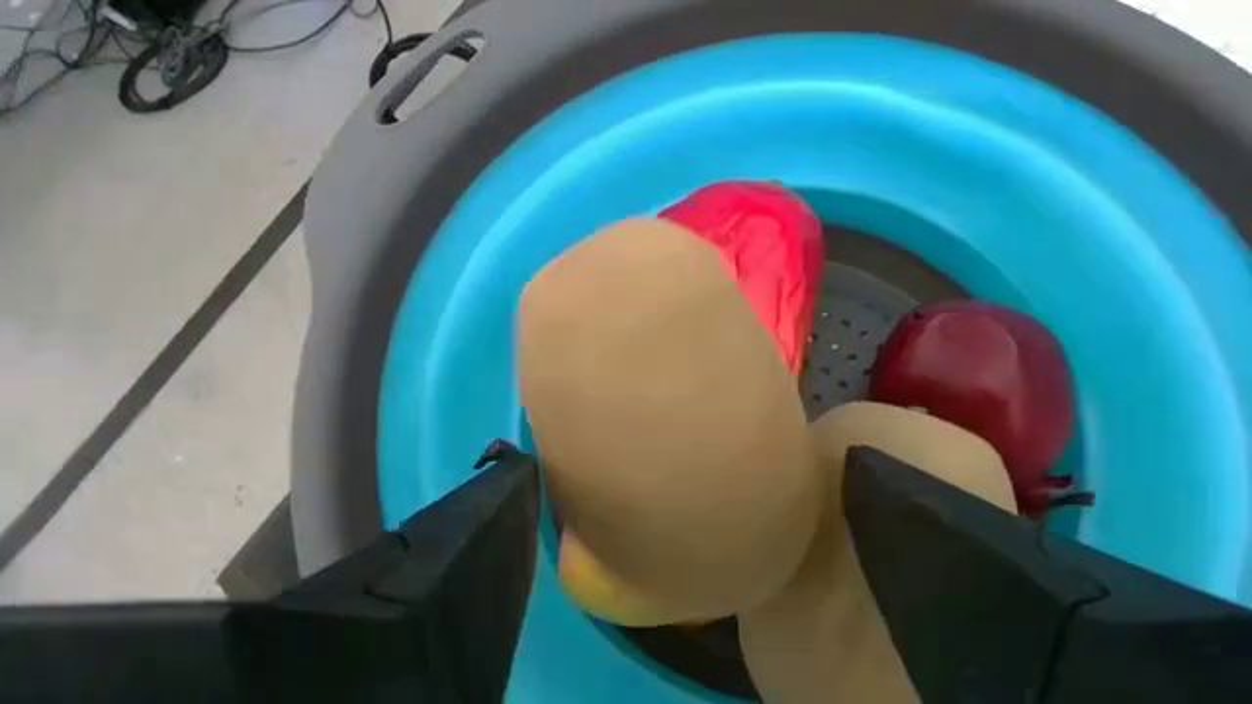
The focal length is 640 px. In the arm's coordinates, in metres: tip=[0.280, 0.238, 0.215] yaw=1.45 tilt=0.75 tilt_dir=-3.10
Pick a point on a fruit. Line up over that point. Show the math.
Fruit: at (971, 364)
Where the gripper would land: (689, 469)
Error right in the picture ≈ 0.063 m
Error up in the picture ≈ 0.029 m
Picture right, in the arm's axes = (cos(yaw), sin(yaw)) = (cos(1.45), sin(1.45)) = (0.121, 0.993)
Picture up, in the arm's axes = (-sin(yaw), cos(yaw)) = (-0.993, 0.121)
Move = error right × picture right + error up × picture up = 0.063 × (0.121, 0.993) + 0.029 × (-0.993, 0.121) = (-0.021, 0.066) m
Goal = tip + move = (0.280, 0.238) + (-0.021, 0.066) = (0.259, 0.304) m
Distance to move = √((-0.021)² + 0.066²) = 0.069 m
Lined up to begin with (within 0.02 m)? 0.069 ≥ 0.02, so no
